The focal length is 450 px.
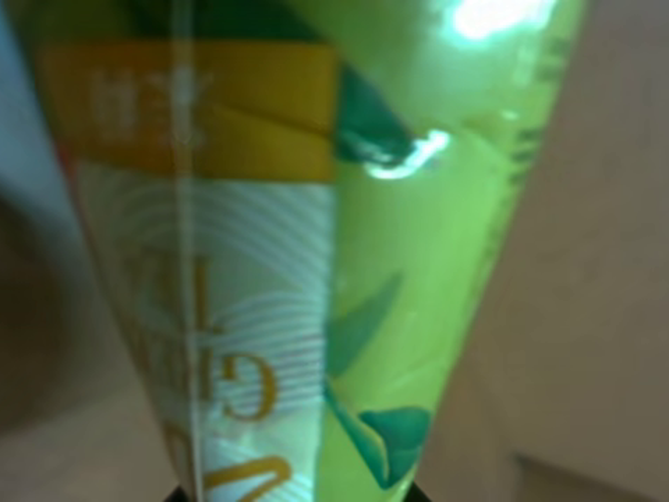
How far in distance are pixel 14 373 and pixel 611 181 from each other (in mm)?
307

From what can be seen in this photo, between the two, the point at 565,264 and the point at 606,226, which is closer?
the point at 606,226

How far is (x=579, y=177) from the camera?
11.05 inches

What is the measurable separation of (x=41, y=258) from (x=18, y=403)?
0.158 ft

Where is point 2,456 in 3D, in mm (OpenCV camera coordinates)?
(-107, 67, 137)

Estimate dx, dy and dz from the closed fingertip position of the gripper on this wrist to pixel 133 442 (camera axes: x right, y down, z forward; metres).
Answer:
(-0.073, 0.043, 0.080)

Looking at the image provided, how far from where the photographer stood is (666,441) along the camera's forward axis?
51.1 cm

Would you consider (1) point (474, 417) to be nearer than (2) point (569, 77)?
No

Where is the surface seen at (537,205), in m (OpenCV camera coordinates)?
(0.135, -0.030, 0.313)

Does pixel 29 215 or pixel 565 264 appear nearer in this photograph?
pixel 29 215

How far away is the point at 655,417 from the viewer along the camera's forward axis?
0.48m

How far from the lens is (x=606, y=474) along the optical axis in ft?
2.06

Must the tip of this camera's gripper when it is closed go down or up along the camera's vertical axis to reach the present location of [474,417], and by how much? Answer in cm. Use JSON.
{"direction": "down", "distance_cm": 14.5}

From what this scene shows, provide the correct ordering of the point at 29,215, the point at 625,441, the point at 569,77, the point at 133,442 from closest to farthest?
the point at 29,215 < the point at 133,442 < the point at 569,77 < the point at 625,441

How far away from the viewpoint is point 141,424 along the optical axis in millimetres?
177

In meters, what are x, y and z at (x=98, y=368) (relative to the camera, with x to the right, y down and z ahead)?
(-0.088, 0.044, 0.161)

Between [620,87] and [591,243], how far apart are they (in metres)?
0.12

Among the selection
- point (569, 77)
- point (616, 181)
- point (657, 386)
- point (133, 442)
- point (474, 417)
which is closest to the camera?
point (133, 442)

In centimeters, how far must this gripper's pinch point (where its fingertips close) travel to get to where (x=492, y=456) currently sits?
55.1

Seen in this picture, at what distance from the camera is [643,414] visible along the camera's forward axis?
48.5 centimetres

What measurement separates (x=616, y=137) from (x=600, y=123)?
0.01 metres

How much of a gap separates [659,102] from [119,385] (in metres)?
0.27

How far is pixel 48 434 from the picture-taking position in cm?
14.8

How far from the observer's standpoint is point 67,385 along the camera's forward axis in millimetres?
153

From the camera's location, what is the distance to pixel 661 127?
237 mm

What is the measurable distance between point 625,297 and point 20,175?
387mm

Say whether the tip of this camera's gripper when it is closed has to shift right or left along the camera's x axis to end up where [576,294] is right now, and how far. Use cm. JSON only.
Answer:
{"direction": "right", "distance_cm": 19.9}
